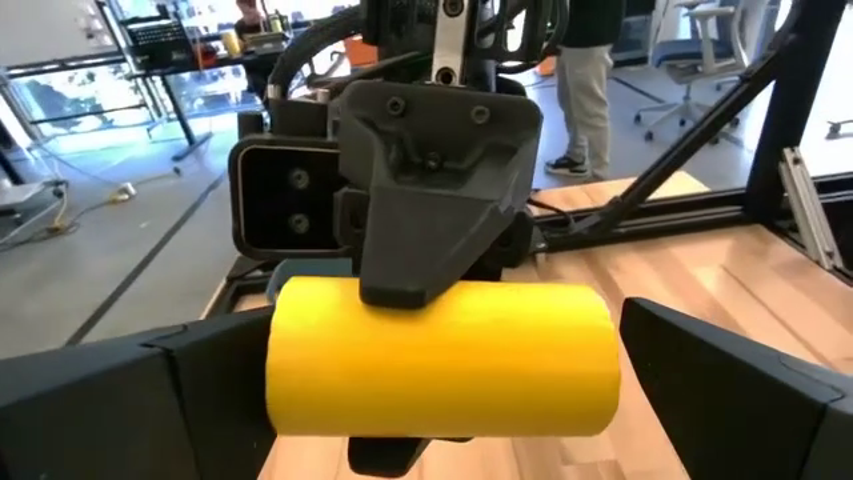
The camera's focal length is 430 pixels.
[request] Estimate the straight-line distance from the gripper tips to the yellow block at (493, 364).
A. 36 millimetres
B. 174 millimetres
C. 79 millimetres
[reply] A. 36 millimetres
